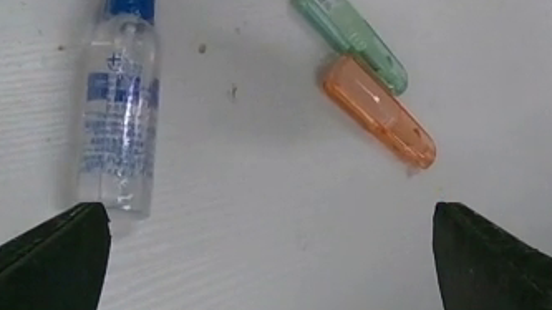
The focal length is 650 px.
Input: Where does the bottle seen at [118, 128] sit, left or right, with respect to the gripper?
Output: left
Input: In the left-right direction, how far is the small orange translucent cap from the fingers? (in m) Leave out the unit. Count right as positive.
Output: 0.040
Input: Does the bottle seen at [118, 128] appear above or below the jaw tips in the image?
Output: above
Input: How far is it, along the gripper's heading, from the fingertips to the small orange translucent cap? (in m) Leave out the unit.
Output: 0.174
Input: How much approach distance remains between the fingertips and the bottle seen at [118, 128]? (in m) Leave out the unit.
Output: 0.100
